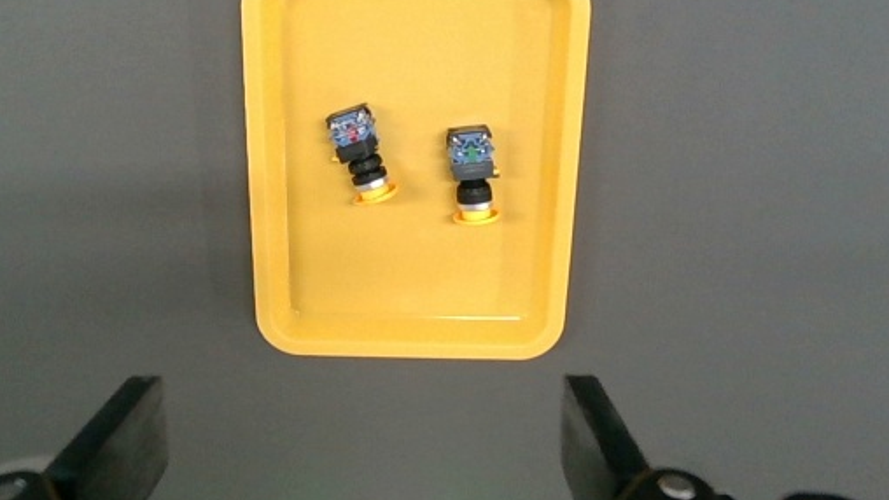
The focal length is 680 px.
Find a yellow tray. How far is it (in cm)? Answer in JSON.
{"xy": [443, 44], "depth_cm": 54.7}
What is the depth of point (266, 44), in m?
0.53
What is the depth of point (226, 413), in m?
0.64
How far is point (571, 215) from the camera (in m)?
0.56
